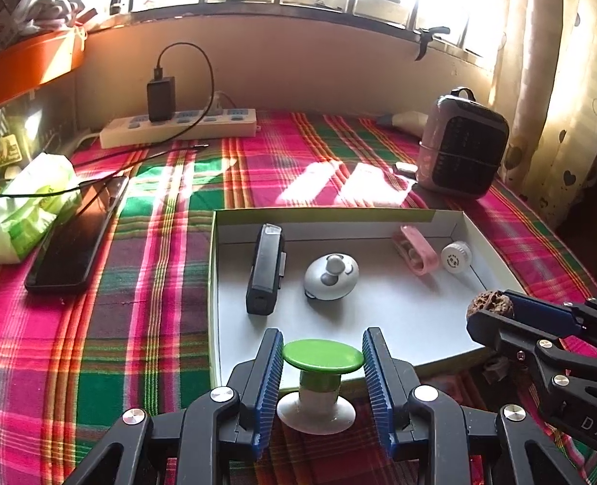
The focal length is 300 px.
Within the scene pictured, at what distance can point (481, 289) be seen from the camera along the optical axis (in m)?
0.24

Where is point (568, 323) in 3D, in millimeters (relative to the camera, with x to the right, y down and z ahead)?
(151, 43, 113)

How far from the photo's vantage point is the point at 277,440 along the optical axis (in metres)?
0.14

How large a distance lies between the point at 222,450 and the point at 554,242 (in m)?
0.50

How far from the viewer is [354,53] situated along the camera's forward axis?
0.49 m

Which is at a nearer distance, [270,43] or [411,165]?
[411,165]

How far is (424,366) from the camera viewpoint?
0.14 metres

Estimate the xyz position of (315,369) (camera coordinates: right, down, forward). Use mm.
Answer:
(5, 44, 98)

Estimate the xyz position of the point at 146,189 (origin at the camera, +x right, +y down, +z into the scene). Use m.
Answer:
(-0.171, -0.060, 0.301)

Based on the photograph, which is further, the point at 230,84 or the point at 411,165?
the point at 230,84

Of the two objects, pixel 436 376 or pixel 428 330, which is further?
pixel 428 330

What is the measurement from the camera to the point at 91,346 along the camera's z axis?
0.16 metres

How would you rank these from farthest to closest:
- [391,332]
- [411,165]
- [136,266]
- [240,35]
[240,35]
[411,165]
[136,266]
[391,332]

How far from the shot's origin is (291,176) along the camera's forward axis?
13.65 inches

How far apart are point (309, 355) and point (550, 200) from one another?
101.2 cm

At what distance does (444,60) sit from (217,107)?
489 millimetres

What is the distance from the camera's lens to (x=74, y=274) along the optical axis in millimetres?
196

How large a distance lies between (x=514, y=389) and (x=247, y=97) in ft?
1.93

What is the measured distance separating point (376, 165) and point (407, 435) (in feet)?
1.28

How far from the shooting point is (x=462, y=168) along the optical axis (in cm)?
33.1

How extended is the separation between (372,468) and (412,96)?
0.66 m

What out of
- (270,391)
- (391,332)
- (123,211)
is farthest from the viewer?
(123,211)

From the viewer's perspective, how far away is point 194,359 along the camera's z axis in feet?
0.56
